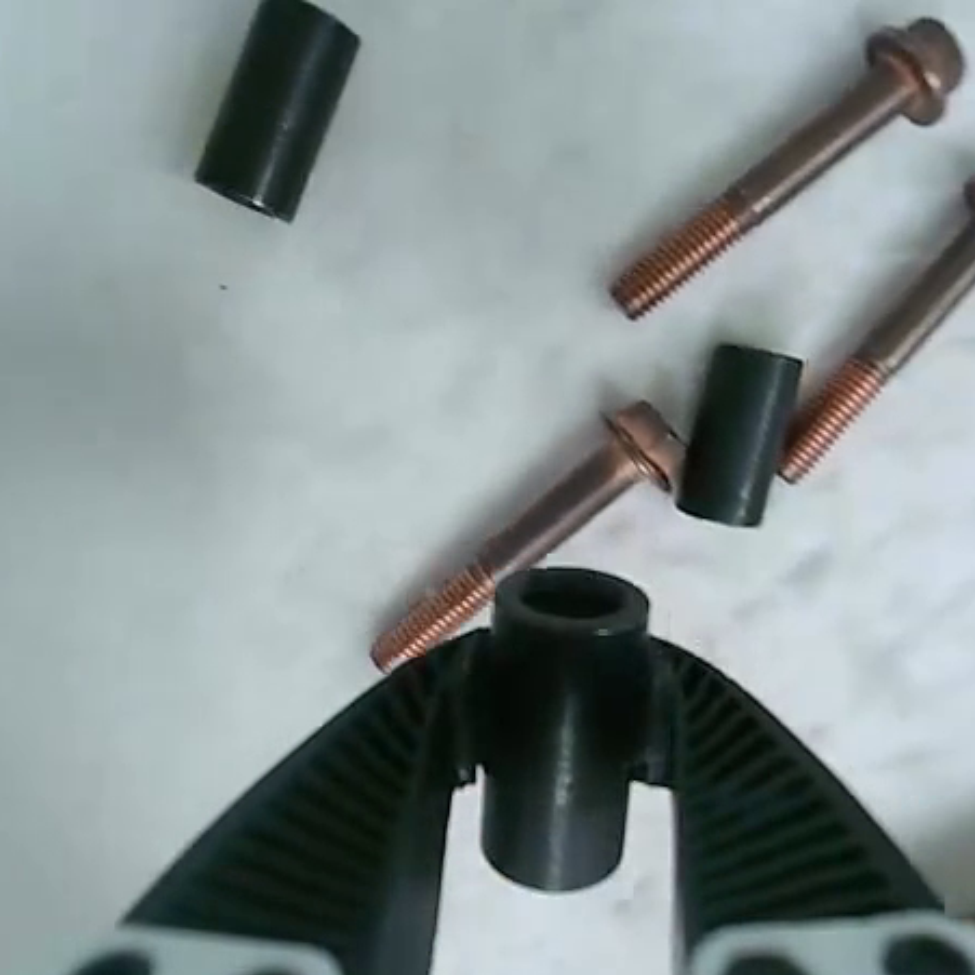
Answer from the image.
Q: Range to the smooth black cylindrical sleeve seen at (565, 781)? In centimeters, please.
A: Estimated at 12.2 cm.
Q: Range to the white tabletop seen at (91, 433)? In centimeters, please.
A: Estimated at 18.3 cm.
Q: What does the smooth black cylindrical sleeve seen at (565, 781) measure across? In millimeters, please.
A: The smooth black cylindrical sleeve seen at (565, 781): about 21 mm.
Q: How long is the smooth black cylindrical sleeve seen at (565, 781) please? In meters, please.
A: Somewhere around 0.042 m.
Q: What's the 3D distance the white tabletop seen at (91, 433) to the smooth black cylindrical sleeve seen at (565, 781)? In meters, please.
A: The distance is about 0.119 m.
